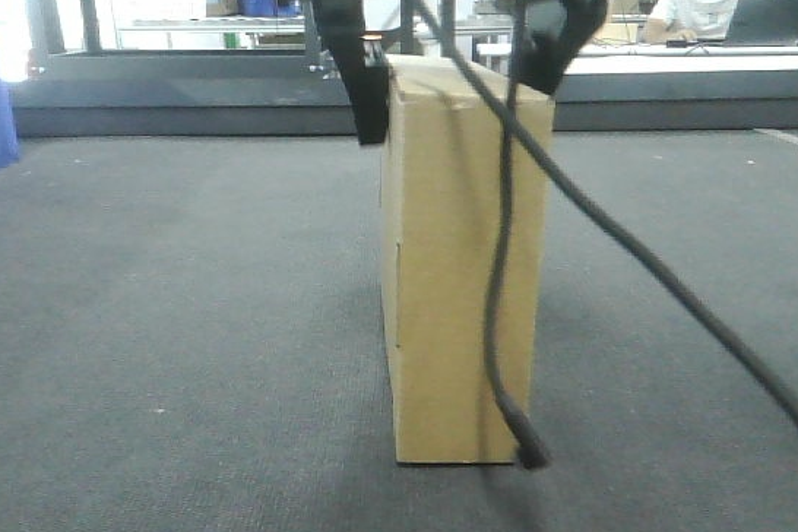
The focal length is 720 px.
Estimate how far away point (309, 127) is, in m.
1.045
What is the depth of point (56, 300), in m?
0.518
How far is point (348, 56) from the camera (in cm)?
32.7
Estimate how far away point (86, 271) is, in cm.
57.1
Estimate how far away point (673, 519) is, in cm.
27.8
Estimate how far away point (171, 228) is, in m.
0.680
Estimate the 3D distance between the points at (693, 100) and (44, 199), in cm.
84.5
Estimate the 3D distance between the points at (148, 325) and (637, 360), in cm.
30.7
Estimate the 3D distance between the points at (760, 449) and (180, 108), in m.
0.930
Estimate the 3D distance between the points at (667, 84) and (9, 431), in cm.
94.6
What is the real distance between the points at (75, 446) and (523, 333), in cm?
21.7
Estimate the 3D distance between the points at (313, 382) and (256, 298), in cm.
13.9
